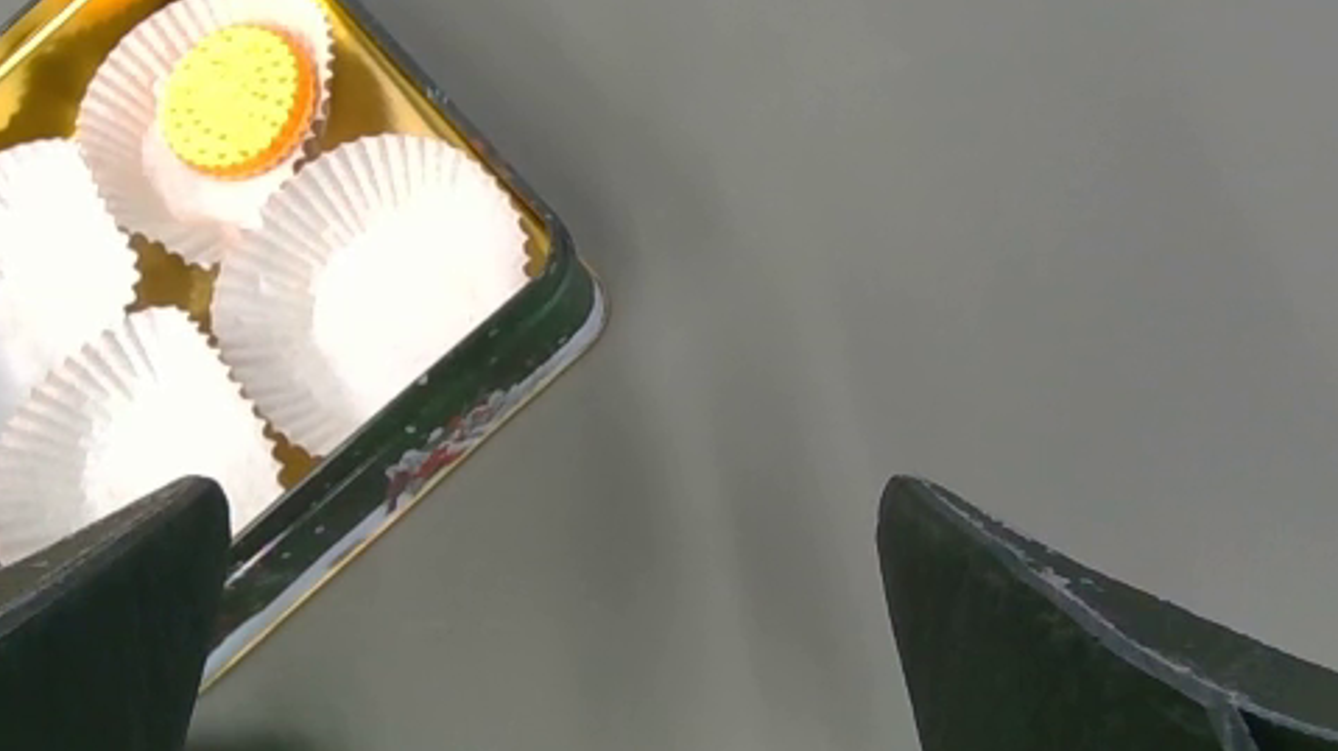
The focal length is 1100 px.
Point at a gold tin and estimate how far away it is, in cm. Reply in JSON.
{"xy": [384, 484], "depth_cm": 27.5}
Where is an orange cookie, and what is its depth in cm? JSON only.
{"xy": [233, 101], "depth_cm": 32.5}
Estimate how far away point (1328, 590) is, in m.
0.242
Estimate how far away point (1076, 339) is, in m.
0.269
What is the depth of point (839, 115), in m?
0.298
